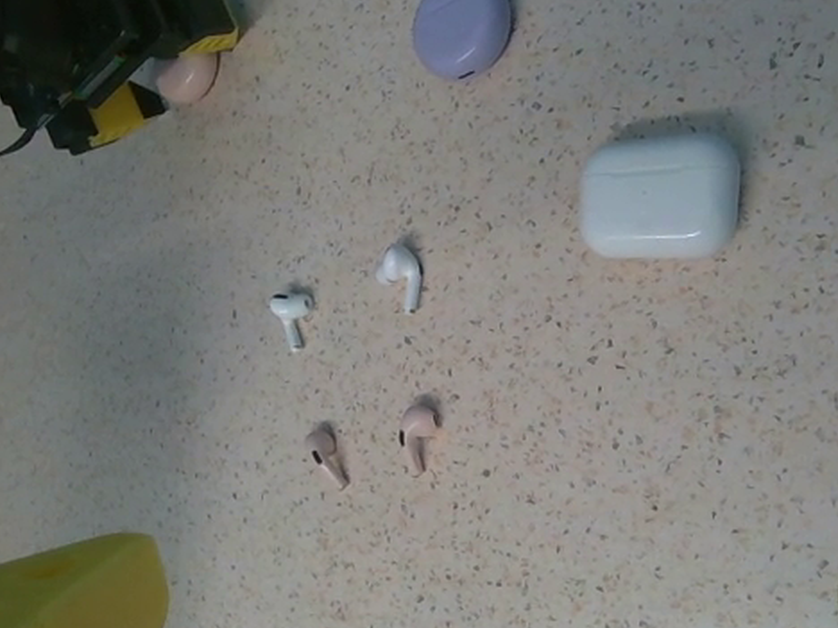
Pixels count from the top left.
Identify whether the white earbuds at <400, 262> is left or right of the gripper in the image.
Left.
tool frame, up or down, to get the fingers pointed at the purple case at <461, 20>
Up.
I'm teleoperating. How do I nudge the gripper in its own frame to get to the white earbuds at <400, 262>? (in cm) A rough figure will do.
4 centimetres to the left, 5 centimetres down, 24 centimetres forward.
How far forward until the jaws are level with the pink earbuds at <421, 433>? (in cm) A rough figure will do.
19 centimetres.
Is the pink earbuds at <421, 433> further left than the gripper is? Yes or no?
Yes.
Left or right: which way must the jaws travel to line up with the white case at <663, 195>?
Right.
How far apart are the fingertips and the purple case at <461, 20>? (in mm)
270 millimetres.
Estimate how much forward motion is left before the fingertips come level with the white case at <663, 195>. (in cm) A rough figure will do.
17 centimetres.
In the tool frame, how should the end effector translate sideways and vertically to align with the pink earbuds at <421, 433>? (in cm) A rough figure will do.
3 centimetres to the left, 12 centimetres down.
